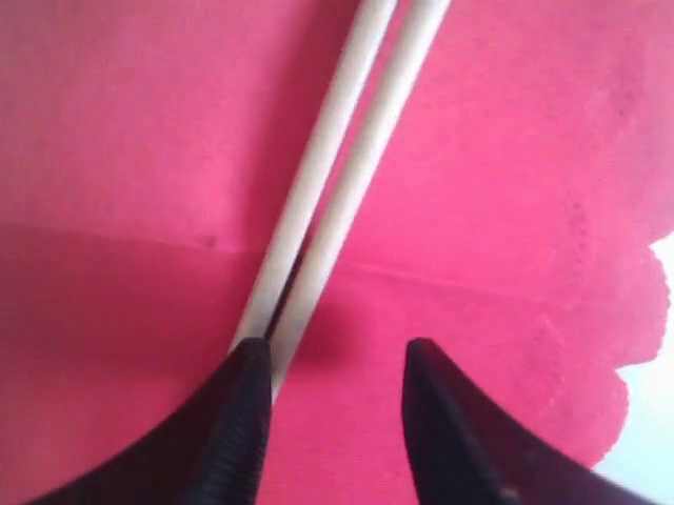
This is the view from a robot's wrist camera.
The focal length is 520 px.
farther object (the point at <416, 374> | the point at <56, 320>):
The point at <56, 320>
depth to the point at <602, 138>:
13.0 cm
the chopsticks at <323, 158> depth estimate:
11.8 cm
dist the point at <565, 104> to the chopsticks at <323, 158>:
6.0 cm
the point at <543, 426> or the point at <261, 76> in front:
The point at <261, 76>
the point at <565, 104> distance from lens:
12.6 cm
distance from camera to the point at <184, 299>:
12.7 cm
